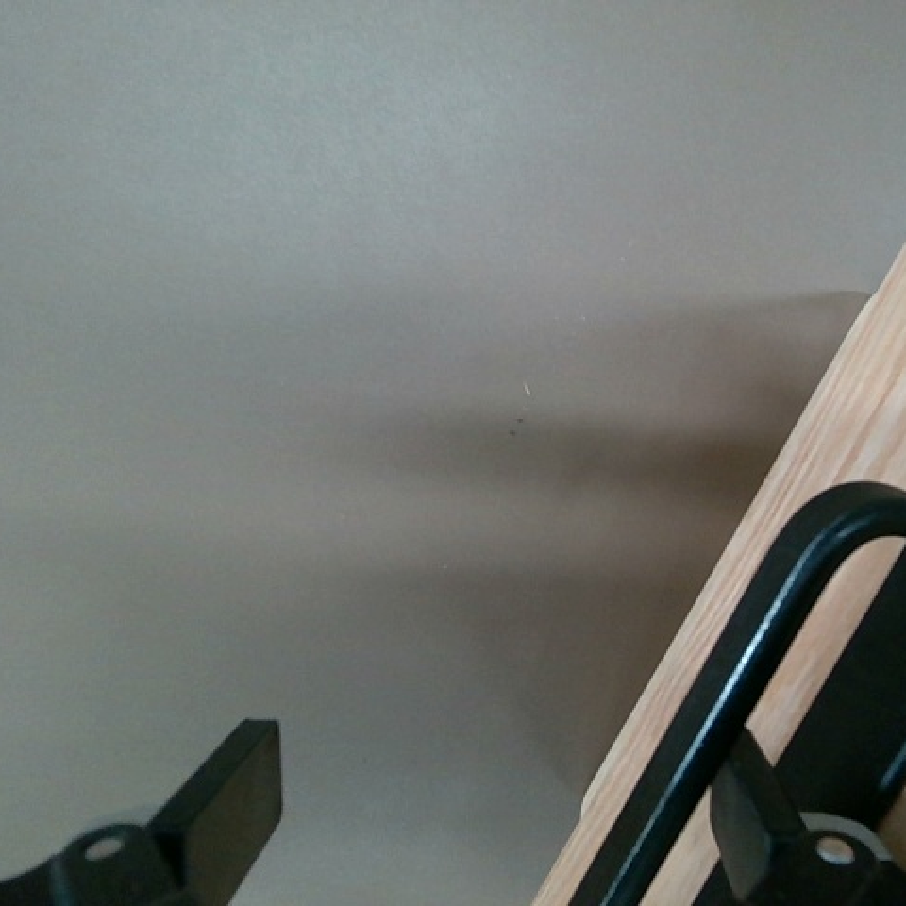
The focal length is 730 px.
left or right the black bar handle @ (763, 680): right
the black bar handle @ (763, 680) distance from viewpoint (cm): 12.7
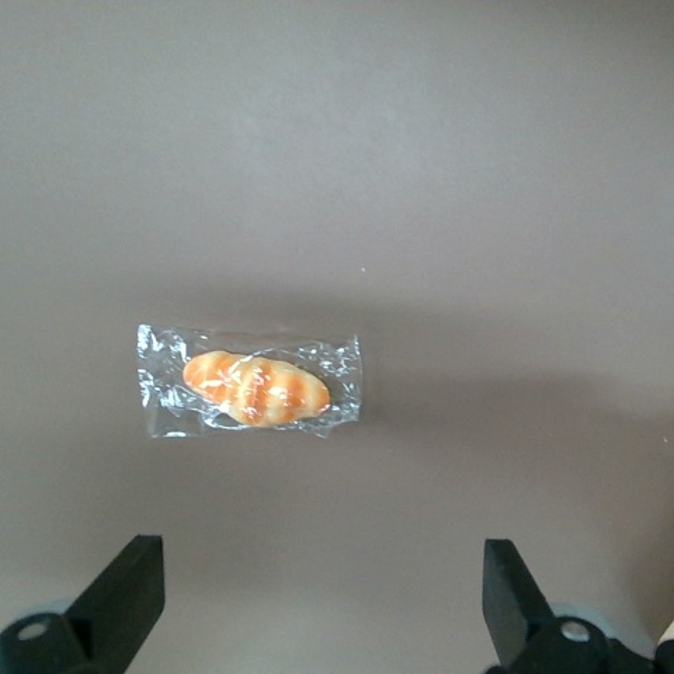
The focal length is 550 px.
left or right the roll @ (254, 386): left
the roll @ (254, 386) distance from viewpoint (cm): 48.3
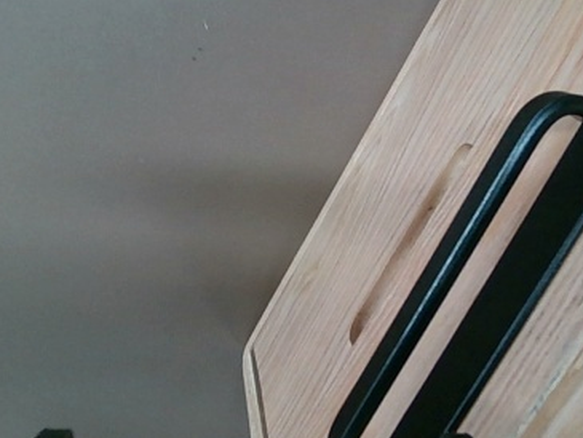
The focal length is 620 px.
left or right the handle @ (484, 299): right
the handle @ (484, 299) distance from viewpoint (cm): 23.6
